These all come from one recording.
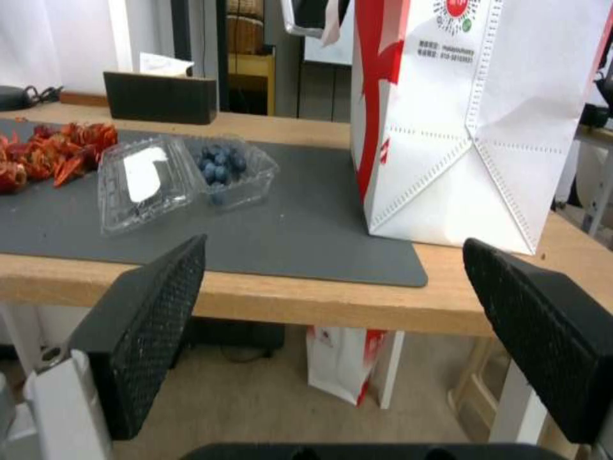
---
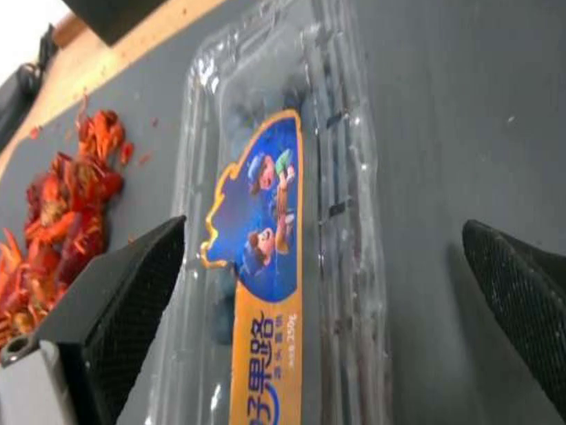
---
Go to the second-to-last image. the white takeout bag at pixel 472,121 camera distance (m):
0.33
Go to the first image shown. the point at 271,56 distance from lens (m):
2.31
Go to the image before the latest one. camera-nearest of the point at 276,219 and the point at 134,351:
point at 134,351
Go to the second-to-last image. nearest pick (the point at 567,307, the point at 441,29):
point at 567,307
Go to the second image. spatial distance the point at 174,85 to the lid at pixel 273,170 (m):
0.20
